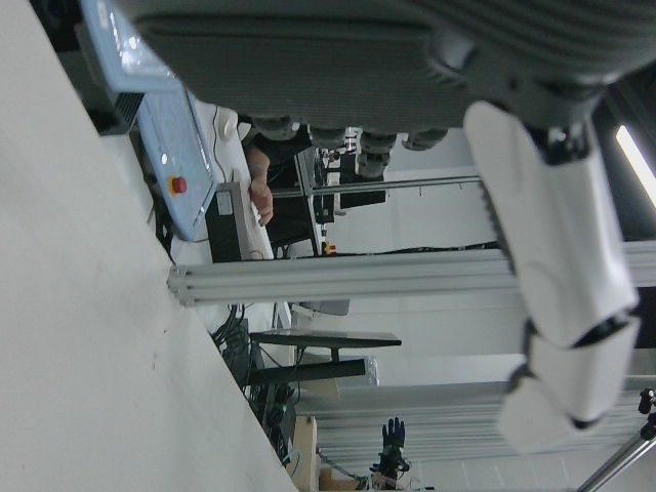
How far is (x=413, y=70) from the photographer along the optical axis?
3.64 inches

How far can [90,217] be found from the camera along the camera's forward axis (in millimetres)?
515

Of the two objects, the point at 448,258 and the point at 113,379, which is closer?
the point at 113,379

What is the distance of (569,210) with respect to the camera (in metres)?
0.232

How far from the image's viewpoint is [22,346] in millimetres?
404

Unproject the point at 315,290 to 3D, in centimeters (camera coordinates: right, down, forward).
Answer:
(-2.0, 6.5, 66.4)

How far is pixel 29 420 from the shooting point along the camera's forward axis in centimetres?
40.3

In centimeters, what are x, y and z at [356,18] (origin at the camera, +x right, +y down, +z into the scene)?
(0.5, -3.9, 8.3)

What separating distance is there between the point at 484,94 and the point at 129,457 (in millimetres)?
599

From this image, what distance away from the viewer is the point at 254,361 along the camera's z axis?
1173mm

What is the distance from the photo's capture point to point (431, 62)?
9.1 centimetres

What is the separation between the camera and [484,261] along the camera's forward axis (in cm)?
64.0

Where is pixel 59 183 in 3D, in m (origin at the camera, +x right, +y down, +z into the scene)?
(-0.266, -0.059, 0.467)

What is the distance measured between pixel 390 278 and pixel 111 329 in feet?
1.164

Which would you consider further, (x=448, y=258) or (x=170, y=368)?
(x=170, y=368)

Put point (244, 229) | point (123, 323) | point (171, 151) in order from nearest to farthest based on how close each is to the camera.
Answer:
point (123, 323), point (171, 151), point (244, 229)

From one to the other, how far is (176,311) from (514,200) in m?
0.603

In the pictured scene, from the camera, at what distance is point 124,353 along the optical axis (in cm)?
57.2

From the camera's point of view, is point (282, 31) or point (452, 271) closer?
point (282, 31)

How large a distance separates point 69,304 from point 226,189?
0.595 metres

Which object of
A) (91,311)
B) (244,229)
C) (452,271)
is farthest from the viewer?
(244,229)

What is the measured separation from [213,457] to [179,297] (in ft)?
1.074

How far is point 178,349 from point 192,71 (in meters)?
0.700
